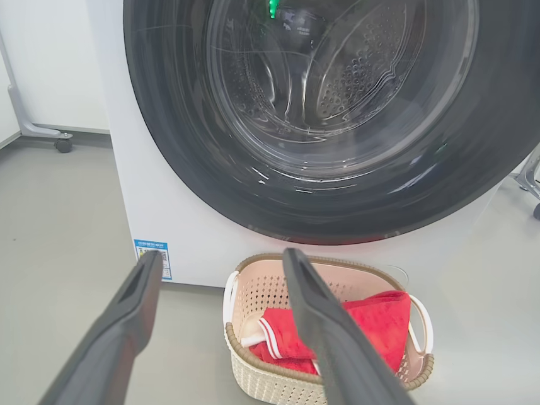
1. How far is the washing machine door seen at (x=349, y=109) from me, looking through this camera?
43.6 cm
